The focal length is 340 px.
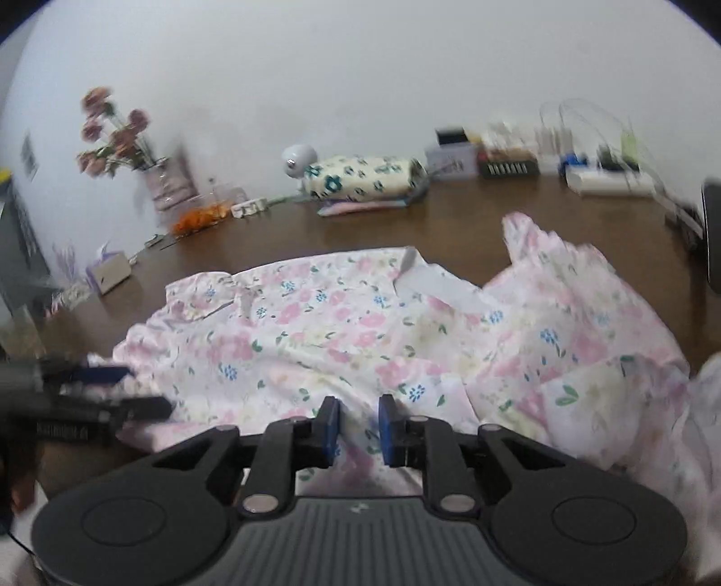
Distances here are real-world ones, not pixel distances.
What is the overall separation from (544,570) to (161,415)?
0.784 feet

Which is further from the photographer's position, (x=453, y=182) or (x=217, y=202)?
(x=217, y=202)

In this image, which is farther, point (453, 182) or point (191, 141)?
point (191, 141)

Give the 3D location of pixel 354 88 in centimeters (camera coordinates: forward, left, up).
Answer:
(60.8, 1.6, 52.3)

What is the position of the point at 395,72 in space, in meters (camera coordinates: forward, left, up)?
(0.557, -0.071, 0.531)

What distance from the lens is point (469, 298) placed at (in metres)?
0.22

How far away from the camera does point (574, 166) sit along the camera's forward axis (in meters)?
0.44

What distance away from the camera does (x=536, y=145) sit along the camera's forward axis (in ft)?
1.62

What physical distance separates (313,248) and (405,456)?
1.186 ft

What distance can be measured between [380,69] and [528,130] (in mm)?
332

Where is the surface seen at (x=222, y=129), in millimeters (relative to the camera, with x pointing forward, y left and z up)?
(770, 390, 553)

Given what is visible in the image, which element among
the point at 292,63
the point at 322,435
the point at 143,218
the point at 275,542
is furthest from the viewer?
the point at 143,218

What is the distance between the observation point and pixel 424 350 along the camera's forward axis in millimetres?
184

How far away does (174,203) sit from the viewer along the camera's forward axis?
87.2cm

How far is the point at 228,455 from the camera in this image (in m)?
0.08

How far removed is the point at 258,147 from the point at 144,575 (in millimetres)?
932

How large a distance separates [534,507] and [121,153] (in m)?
1.12

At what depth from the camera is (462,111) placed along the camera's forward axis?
0.56m

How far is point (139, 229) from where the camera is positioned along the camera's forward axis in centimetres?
115.5

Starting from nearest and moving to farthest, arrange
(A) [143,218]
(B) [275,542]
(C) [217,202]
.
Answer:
(B) [275,542], (C) [217,202], (A) [143,218]

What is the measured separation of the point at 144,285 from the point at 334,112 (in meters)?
0.55

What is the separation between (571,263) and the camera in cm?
19.2

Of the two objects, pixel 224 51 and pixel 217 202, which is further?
pixel 217 202
